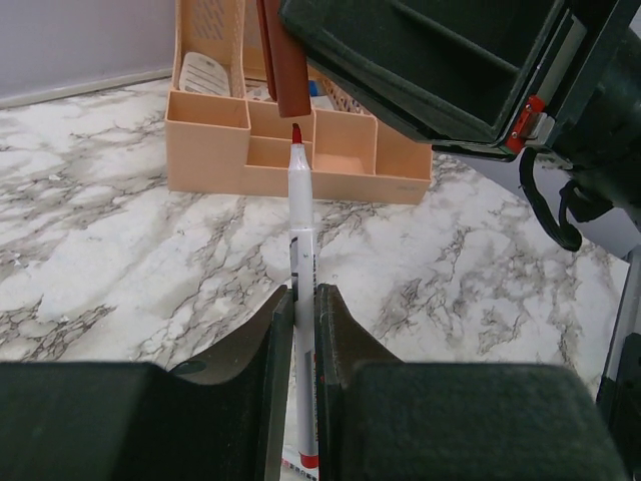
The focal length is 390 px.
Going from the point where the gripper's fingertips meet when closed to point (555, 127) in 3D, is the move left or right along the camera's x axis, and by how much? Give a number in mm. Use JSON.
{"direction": "right", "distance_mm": 87}

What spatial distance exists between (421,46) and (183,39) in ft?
1.973

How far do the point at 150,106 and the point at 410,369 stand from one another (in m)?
0.609

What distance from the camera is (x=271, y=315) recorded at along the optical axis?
10.9 centimetres

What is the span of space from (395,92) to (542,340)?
1.287ft

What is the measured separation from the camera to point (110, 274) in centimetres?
35.1

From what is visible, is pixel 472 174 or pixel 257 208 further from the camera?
pixel 472 174

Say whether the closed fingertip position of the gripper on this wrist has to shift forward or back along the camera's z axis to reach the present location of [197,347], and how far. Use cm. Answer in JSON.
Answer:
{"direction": "forward", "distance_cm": 17.5}

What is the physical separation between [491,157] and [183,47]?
61.5 centimetres

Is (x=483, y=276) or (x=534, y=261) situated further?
(x=534, y=261)

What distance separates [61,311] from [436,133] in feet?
1.043

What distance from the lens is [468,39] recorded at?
13.4 cm

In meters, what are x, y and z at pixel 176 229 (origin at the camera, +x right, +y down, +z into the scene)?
(-0.152, -0.016, 0.405)

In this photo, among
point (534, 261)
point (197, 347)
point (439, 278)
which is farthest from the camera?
point (534, 261)

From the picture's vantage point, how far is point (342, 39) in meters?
0.122

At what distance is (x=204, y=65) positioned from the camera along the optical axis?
0.614 metres

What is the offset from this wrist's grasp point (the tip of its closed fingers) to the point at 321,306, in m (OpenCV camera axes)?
(0.006, 0.000, -0.031)

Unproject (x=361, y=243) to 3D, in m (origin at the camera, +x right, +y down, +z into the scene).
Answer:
(0.043, -0.003, 0.460)

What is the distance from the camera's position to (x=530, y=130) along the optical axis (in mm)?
133

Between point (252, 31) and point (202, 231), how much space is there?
0.396 metres

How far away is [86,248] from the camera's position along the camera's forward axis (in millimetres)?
363

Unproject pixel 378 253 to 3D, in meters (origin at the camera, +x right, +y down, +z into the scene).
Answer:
(0.062, 0.009, 0.455)

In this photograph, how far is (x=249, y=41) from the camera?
25.19 inches

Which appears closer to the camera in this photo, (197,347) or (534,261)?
(197,347)

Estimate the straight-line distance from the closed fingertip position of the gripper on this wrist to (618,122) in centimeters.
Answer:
14.7

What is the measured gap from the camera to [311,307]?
14.5cm

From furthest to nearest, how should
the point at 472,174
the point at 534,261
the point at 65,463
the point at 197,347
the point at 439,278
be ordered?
the point at 472,174 → the point at 534,261 → the point at 439,278 → the point at 197,347 → the point at 65,463
